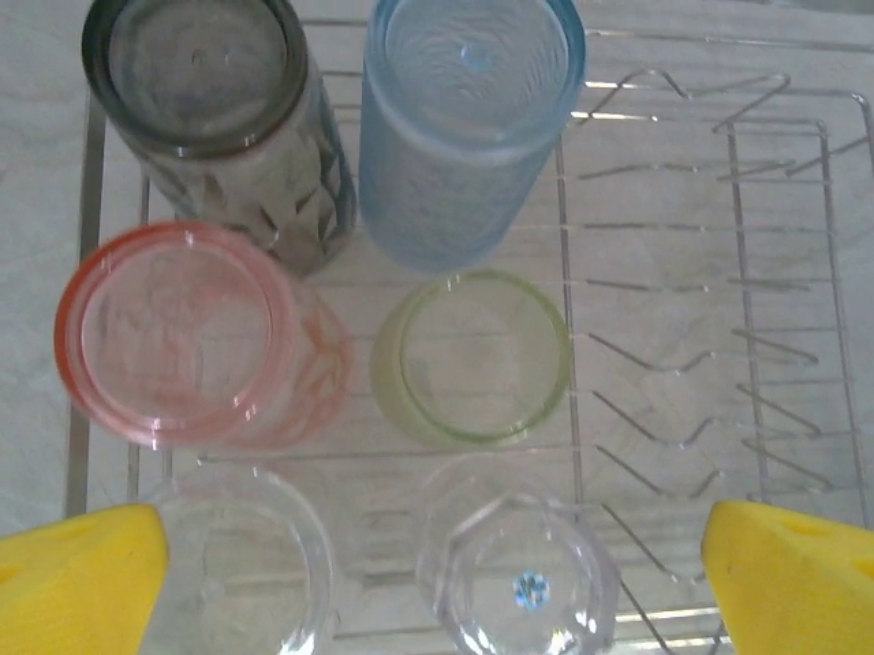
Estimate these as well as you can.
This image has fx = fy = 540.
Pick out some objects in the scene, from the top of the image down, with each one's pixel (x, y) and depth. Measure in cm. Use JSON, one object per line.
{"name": "clear glass cup", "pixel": [466, 103], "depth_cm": 15.3}
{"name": "clear glass cup", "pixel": [224, 105], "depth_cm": 14.6}
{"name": "metal wire dish rack", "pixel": [699, 223], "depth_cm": 33.9}
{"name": "clear glass cup", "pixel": [179, 333], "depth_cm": 14.0}
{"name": "clear glass cup", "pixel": [481, 358], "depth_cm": 17.4}
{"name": "clear glass cup", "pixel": [504, 568], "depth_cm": 19.0}

